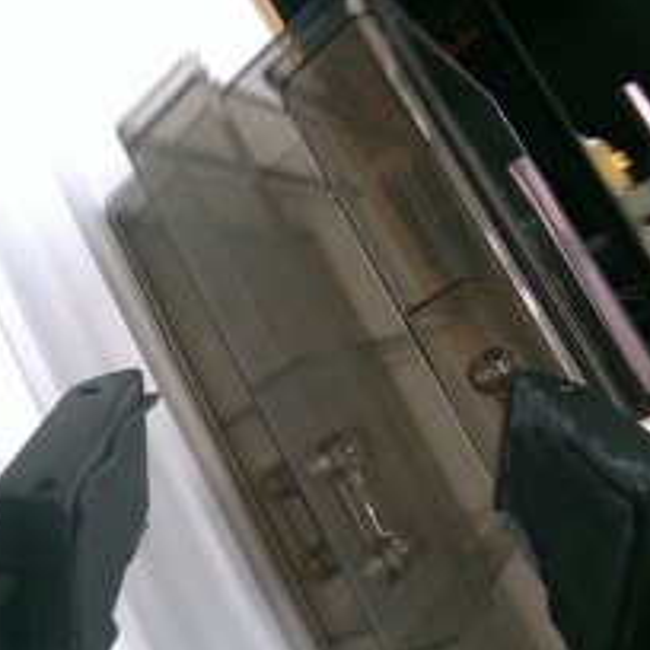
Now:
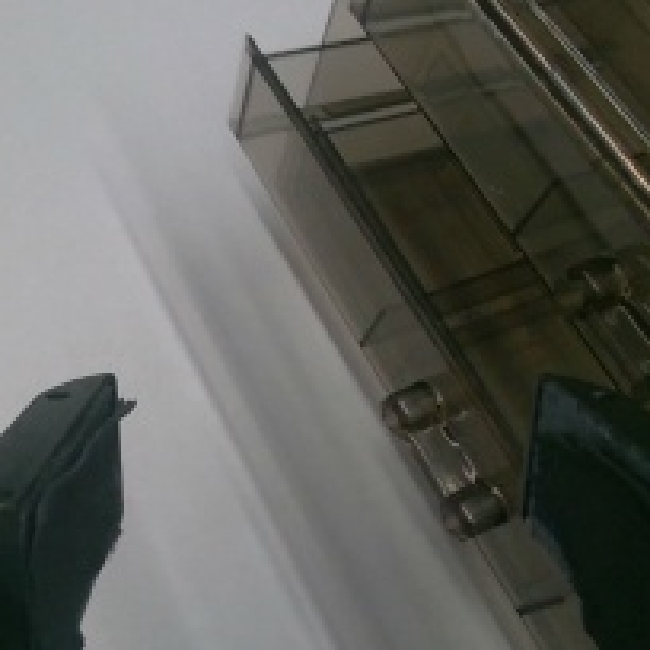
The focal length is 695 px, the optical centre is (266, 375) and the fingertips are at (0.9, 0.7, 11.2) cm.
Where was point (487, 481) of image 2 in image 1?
[392, 535]
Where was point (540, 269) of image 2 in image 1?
[424, 346]
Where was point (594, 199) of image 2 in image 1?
[484, 297]
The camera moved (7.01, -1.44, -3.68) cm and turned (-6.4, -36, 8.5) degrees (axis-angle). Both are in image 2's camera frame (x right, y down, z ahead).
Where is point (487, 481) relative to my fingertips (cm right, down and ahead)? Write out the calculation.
Same point in image 1: (392, 535)
Lens distortion: small
Corrected for the turn = (392, 535) rotated by (6.4, 36, -8.5) degrees = (1011, 432)
Shift in x = 1011 - 487 = 524 px
Pixels from centre = 1011 - 266 = 745 px
Depth = (focal length * move right - pixels from centre * move ahead) / shift = (695 * 7.01 - 745 * (-3.68)) / 524 = (4871.95 - (-2741.6)) / 524 = 7613.55 / 524 = 14.5 cm
Right of the camera = (x - centre x) * depth / focal length = (487 - 266) * 14.5 / 695 = 4.6 cm
Down from the camera = (y - centre y) * depth / focal length = (481 - 375) * 14.5 / 695 = 2.2 cm
From the fingertips = (right, down, depth) - fingertips = (4.6, 2.2, 14.5) - (0.9, 0.7, 11.2) = (3.7, 1.5, 3.3) cm
Is that point where the fingertips would close? no
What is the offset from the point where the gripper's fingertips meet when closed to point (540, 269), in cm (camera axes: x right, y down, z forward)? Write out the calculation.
Same point in image 1: (424, 346)
Lens distortion: small
Corrected for the turn = (424, 346) rotated by (6.4, 36, -8.5) degrees = (1049, 152)
Shift in x = 1049 - 540 = 509 px
Pixels from centre = 1049 - 266 = 783 px
Depth = (focal length * move right - pixels from centre * move ahead) / shift = (695 * 7.01 - 783 * (-3.68)) / 509 = (4871.95 - (-2881.44)) / 509 = 7753.39 / 509 = 15.2 cm
Right of the camera = (x - centre x) * depth / focal length = (540 - 266) * 15.2 / 695 = 6.0 cm
Down from the camera = (y - centre y) * depth / focal length = (269 - 375) * 15.2 / 695 = -2.3 cm
From the fingertips = (right, down, depth) - fingertips = (6.0, -2.3, 15.2) - (0.9, 0.7, 11.2) = (5.1, -3.0, 4.0) cm
Is that point where the fingertips would close? no
